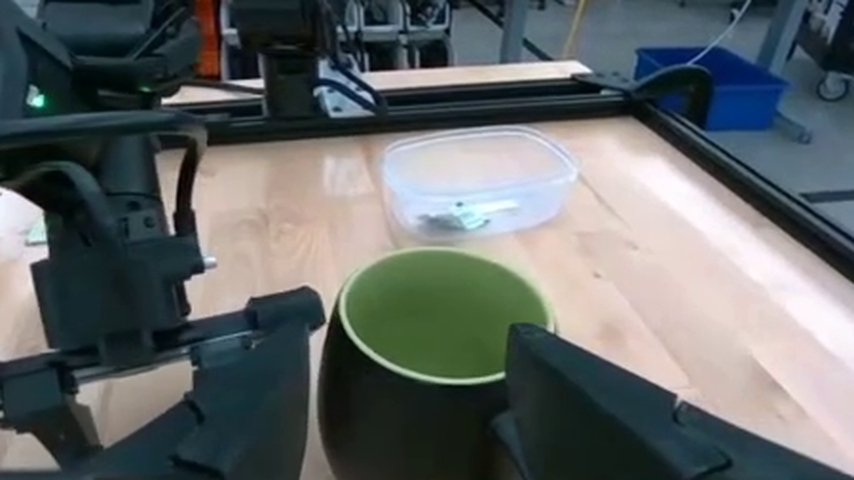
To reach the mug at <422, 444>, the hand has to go right.
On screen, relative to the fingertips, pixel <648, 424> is lower.
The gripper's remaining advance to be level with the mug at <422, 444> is 85 millimetres.
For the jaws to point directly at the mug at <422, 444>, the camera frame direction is down.
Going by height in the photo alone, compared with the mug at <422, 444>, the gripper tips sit higher.
